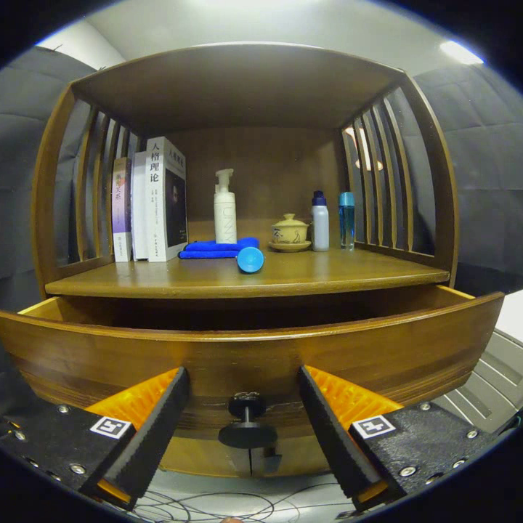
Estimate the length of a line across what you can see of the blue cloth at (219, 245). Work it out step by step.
Actual size ≈ 15.1 cm
Edge pixels: (184, 249), (258, 242)
Size in the image = √((258 - 184)² + (249 - 242)²) = 74 px
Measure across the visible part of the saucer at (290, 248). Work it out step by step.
Actual size ≈ 7.9 cm
Edge pixels: (269, 246), (309, 246)
Size in the image = 309 - 269 = 40 px
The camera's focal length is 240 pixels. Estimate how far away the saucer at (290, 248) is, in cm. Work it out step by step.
Depth = focal length · actual size / size in the image = 240 · 7.9 / 40 = 47.4 cm
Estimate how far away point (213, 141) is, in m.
0.520
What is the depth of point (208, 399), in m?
0.147
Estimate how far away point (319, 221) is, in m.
0.451
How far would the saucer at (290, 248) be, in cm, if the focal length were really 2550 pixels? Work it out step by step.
Depth = focal length · actual size / size in the image = 2550 · 7.9 / 40 = 503.6 cm
